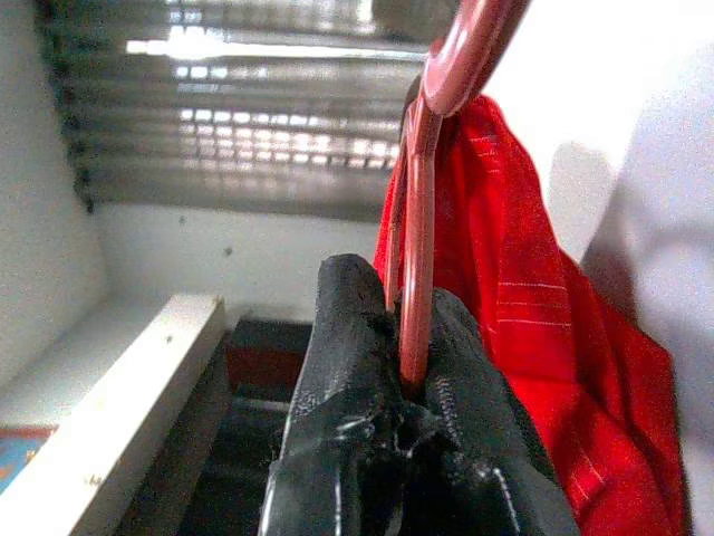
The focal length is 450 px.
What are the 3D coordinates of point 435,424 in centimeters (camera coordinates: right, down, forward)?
(1.0, 2.0, 5.7)

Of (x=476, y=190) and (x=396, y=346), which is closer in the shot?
(x=396, y=346)

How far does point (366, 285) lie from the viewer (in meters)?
0.08

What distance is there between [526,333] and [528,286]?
0.02 m

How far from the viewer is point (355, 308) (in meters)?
0.07

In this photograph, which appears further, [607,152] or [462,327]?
[607,152]

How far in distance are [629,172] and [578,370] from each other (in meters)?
0.09

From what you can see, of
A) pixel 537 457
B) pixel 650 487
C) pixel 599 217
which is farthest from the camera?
pixel 599 217

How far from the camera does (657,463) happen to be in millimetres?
168

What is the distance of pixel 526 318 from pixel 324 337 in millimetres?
138

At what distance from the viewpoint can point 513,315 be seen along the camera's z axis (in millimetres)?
184

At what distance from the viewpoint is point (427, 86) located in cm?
6.3

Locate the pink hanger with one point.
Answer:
(418,239)

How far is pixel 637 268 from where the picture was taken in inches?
7.46

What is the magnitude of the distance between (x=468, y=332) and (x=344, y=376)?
0.074 feet

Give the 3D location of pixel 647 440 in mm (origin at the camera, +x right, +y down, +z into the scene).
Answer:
(111, 67, 171)

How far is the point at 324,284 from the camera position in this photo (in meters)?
0.08

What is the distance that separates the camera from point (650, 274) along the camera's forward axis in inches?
7.09
